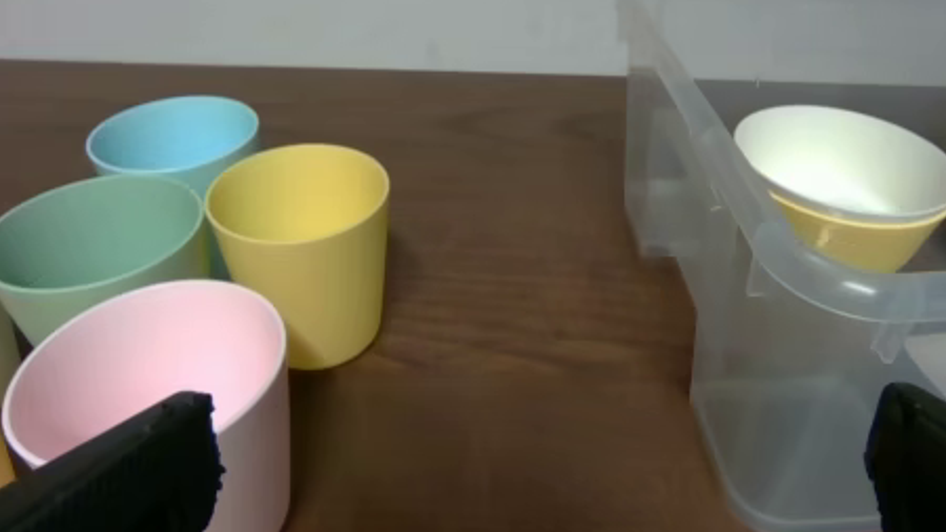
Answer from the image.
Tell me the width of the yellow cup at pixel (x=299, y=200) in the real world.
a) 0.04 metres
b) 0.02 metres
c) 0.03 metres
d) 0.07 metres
d
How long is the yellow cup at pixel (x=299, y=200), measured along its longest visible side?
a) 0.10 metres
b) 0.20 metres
a
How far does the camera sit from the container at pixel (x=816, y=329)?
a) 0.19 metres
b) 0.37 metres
a
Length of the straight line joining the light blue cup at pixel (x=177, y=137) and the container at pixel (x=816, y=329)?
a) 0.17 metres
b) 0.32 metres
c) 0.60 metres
b
